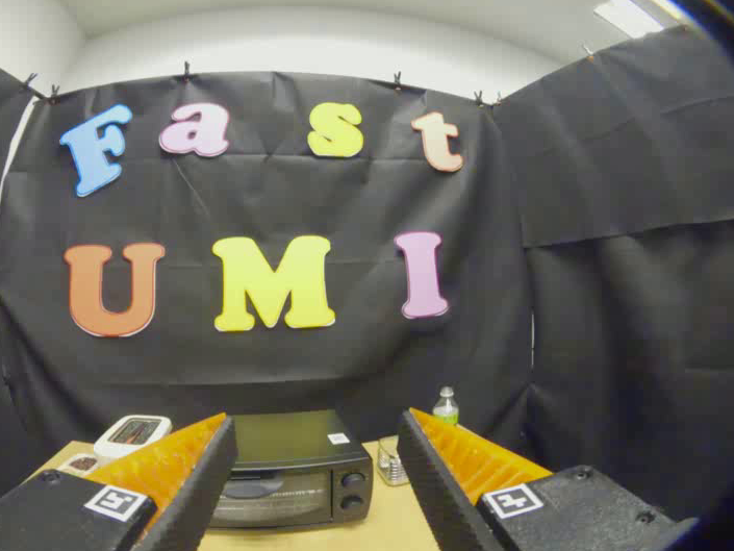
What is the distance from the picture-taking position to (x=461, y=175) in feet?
3.786

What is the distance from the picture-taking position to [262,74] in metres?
1.006

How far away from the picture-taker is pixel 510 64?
133.6cm

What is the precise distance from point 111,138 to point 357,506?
53.03 inches

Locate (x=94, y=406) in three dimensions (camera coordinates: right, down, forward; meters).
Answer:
(-0.770, 0.437, 0.649)

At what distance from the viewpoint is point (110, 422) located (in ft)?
2.175

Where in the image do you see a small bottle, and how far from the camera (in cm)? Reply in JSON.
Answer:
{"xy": [444, 405], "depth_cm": 70.8}

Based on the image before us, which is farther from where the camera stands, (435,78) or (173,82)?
(435,78)

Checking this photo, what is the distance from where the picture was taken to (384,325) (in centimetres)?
100.0

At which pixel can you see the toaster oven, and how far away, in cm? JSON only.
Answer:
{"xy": [292, 477], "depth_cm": 40.0}

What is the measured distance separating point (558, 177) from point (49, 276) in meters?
1.724

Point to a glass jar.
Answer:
[388,464]

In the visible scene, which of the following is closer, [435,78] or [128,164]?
[128,164]

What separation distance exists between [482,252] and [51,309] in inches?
55.72

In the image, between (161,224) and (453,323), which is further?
(453,323)

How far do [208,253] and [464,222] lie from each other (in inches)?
33.04

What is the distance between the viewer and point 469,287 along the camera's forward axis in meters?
1.091

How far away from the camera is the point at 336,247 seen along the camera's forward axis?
1.021 meters

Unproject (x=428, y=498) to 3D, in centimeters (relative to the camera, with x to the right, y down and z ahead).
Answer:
(2.5, 8.8, 9.1)

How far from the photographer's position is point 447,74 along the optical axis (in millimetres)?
1268
